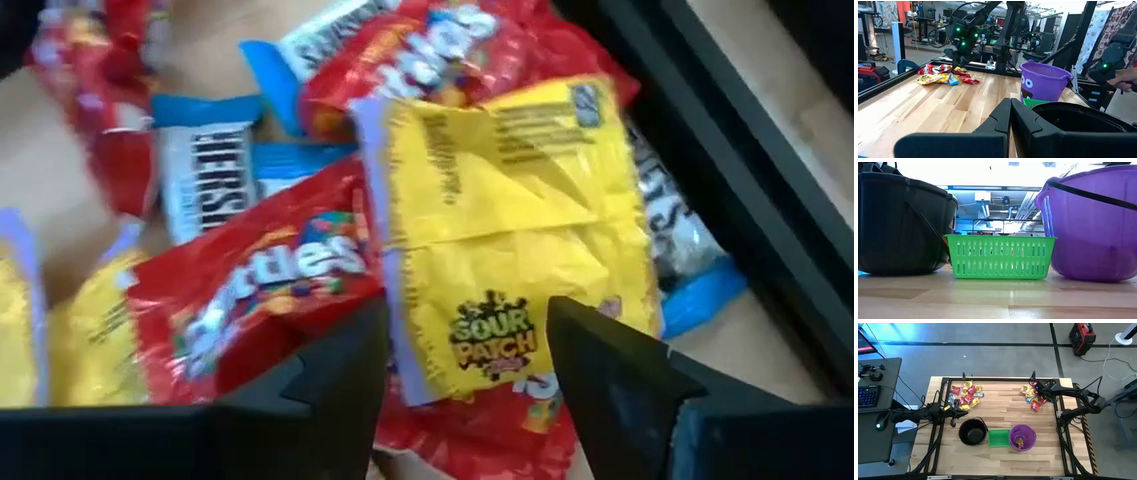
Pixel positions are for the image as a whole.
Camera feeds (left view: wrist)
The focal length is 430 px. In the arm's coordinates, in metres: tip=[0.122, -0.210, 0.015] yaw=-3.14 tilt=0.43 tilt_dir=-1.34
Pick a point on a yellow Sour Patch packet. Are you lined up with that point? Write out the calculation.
Yellow Sour Patch packet: at (507, 240)
Where the gripper would land: (476, 312)
Error right in the picture: about 0.008 m
Error up in the picture: about 0.019 m
Picture right, in the arm's axes = (cos(yaw), sin(yaw)) = (cos(-3.14), sin(-3.14)) = (-1.000, -0.002)
Picture up, in the arm's axes = (-sin(yaw), cos(yaw)) = (0.002, -1.000)
Move = error right * picture right + error up * picture up = 0.008 * (-1.000, -0.002) + 0.019 * (0.002, -1.000) = (-0.008, -0.019) m
Goal = tip + move = (0.122, -0.210) + (-0.008, -0.019) = (0.114, -0.229) m
Length of the move = sqrt((-0.008)^2 + (-0.019)^2) = 0.021 m
Lined up (within 0.02 m)? 0.021 >= 0.02, so no
